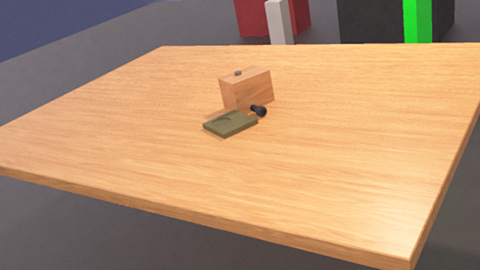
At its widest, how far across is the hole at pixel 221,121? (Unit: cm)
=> 4.3 centimeters
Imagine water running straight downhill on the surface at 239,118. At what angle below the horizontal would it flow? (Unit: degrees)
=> 0°
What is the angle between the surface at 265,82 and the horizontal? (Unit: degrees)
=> 90°
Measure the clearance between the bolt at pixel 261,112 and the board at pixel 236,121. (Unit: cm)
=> 1.5 centimeters
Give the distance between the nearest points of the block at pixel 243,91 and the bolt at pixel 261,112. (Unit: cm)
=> 1.9 centimeters
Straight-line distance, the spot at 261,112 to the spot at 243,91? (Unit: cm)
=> 6.8 centimeters
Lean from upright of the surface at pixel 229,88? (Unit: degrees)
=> 1°
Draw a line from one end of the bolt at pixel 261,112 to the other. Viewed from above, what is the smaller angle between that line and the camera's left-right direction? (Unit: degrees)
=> 58°
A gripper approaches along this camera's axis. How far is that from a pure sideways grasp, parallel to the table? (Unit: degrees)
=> 25°
